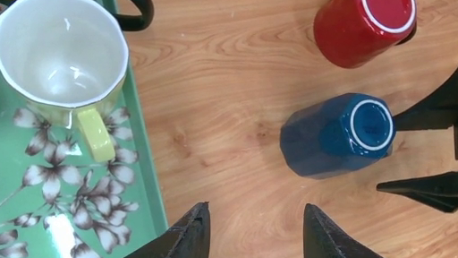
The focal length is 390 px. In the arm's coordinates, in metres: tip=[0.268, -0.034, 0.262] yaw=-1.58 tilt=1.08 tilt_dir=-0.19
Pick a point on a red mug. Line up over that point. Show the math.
Red mug: at (364, 22)
Where the gripper would land: (172, 220)
Offset right in the picture ~ 0.175 m
Offset up in the picture ~ 0.205 m
Picture right, in the arm's axes = (cos(yaw), sin(yaw)) = (cos(-1.58), sin(-1.58)) = (-0.009, -1.000)
Picture up, in the arm's axes = (-sin(yaw), cos(yaw)) = (1.000, -0.009)
Move = offset right * picture right + offset up * picture up = 0.175 * (-0.009, -1.000) + 0.205 * (1.000, -0.009) = (0.203, -0.177) m
Target = tip + move = (0.268, -0.034) + (0.203, -0.177) = (0.471, -0.211) m
Distance to move = sqrt(0.203**2 + (-0.177)**2) = 0.269 m
Lined up to begin with (within 0.02 m)? 0.269 >= 0.02, so no
